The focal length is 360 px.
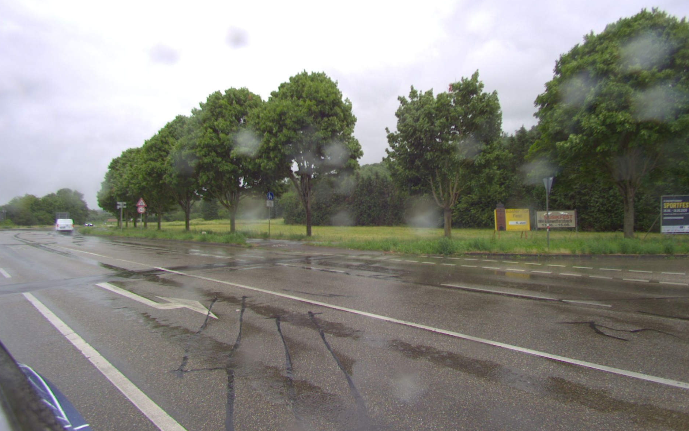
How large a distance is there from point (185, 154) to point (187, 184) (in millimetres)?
11783

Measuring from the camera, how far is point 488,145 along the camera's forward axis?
2041cm

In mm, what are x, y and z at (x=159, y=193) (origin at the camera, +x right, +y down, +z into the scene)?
(-21516, -2454, 42309)

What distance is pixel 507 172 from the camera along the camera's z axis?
44.8m

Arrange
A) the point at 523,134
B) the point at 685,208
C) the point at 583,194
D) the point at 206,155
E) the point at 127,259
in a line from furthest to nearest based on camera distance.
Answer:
the point at 523,134, the point at 583,194, the point at 206,155, the point at 685,208, the point at 127,259

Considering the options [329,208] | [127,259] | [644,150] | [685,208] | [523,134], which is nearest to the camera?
[127,259]

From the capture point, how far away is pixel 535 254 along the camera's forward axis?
14409mm

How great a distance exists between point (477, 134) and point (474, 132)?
235 mm

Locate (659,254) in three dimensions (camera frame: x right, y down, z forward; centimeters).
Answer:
(1177, 142, 1373)

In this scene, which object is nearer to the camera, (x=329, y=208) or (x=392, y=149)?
(x=392, y=149)

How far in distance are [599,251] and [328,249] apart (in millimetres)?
11412

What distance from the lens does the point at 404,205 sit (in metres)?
54.8

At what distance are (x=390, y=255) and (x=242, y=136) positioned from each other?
1318 cm

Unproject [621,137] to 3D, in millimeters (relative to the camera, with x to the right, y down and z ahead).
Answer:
(12791, -3508, 16976)

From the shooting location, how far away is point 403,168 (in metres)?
21.2

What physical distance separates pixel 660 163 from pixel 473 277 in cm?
1610

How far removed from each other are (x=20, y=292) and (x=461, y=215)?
45.0m

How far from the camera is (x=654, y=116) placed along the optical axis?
16.1 m

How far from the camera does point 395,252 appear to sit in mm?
16495

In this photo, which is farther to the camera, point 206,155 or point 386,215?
point 386,215

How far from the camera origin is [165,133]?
36.2m

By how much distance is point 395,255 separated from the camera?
52.0 ft

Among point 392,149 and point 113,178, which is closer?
point 392,149
